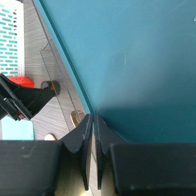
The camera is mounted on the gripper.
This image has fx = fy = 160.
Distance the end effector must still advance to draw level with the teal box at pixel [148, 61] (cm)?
around 0.8 centimetres
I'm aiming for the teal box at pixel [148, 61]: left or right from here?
right
